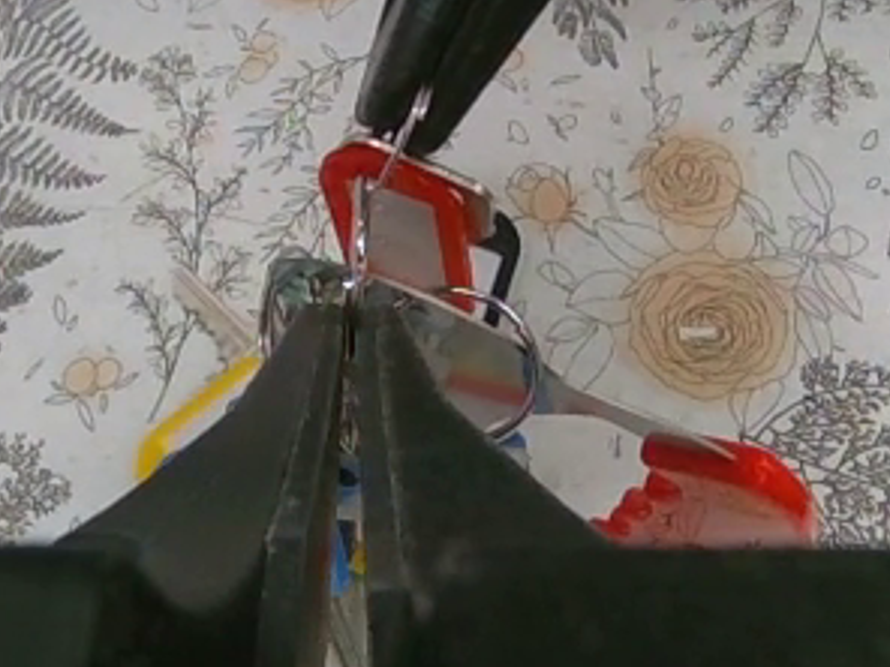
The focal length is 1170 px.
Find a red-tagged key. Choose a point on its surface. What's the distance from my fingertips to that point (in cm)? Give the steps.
Where the fingertips would meet: pixel (344, 327), depth ≈ 14.9 cm
Red-tagged key: pixel (431, 211), depth ≈ 16.4 cm
Forward = object depth - fingertip depth = 16.4 - 14.9 = 1.5 cm
Right of the fingertips ≈ 1.2 cm
Down from the fingertips ≈ -1.4 cm
Straight-line distance = √(forward² + right² + down²) = √(1.5² + 1.2² + (-1.4)²) = 2.4 cm
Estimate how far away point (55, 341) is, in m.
0.321
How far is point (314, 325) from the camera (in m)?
0.134
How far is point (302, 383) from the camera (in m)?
0.114
